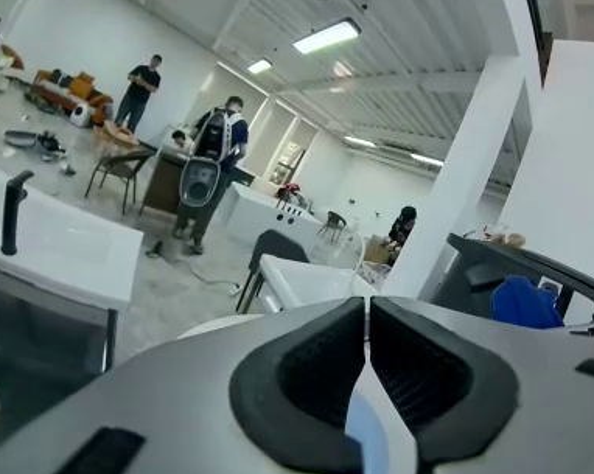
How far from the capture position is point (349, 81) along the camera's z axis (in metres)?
3.033

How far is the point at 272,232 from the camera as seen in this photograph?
1663 millimetres

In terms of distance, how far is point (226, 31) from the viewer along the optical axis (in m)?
3.121

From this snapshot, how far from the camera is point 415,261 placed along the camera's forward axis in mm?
1237

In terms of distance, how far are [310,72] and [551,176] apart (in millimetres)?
4010

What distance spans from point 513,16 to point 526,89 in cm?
64.7

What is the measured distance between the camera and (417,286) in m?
1.204

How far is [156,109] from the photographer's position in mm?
4227

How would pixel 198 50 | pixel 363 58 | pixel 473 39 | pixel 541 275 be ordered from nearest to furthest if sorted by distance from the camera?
pixel 541 275 < pixel 473 39 < pixel 363 58 < pixel 198 50

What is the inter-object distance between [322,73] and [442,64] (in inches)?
92.41

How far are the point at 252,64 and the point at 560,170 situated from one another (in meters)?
4.976

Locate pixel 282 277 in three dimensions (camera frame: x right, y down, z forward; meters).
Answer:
(-0.071, 0.190, 1.153)

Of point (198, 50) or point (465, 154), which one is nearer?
point (465, 154)

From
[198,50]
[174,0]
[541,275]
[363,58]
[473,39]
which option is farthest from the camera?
[198,50]

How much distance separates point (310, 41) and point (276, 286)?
99.33 inches

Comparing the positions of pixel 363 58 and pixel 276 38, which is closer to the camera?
pixel 363 58

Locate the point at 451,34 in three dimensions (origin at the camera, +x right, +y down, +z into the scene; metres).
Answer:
(1.210, -1.665, 1.194)

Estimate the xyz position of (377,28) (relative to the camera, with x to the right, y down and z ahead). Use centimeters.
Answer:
(67.0, -201.1, 162.0)

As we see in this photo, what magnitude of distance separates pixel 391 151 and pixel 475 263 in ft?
14.129

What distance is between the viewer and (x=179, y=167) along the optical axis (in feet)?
8.166

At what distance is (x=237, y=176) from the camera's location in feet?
16.829

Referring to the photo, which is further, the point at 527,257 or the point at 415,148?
the point at 415,148

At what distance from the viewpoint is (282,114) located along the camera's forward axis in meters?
5.020
